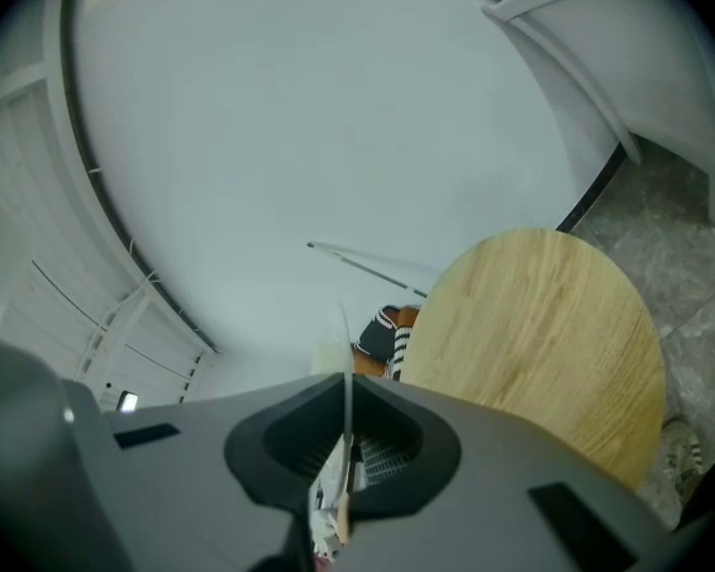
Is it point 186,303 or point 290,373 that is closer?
point 186,303

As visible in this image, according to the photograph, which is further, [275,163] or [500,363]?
[275,163]

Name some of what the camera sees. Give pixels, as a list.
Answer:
- table [546, 330]

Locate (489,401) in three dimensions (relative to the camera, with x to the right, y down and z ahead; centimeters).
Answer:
(20.5, 18.1, 23.9)

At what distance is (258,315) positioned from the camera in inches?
60.24

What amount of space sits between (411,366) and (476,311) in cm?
27.4

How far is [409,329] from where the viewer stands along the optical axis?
104.0 cm

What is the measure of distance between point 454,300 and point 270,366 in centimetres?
306.0

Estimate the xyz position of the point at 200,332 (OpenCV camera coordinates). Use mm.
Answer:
(-2300, 691, 2304)

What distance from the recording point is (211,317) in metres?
1.75

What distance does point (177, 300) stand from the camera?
162.3 cm

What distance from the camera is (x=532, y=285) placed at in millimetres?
224

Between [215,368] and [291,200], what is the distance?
3.29m

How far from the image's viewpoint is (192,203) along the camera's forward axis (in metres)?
0.72

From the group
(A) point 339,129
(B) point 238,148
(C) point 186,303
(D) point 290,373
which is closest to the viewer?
(A) point 339,129

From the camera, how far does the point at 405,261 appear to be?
87.8 centimetres

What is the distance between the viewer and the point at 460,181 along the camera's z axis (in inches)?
22.19

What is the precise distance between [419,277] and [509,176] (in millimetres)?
596
